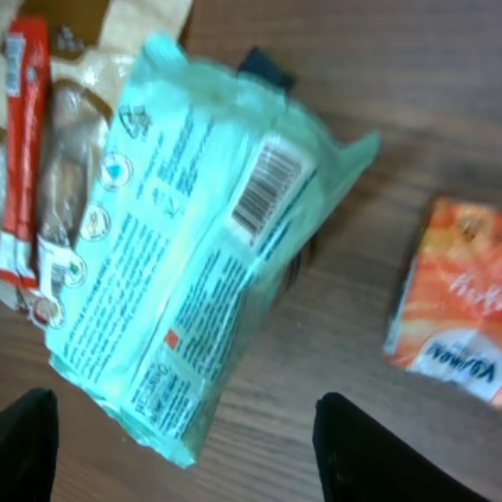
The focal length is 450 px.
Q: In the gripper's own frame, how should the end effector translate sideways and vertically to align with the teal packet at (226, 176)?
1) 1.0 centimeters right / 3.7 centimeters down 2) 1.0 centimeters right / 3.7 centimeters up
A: 2) 1.0 centimeters right / 3.7 centimeters up
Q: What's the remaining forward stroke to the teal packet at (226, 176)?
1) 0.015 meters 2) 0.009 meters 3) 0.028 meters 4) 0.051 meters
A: 4) 0.051 meters
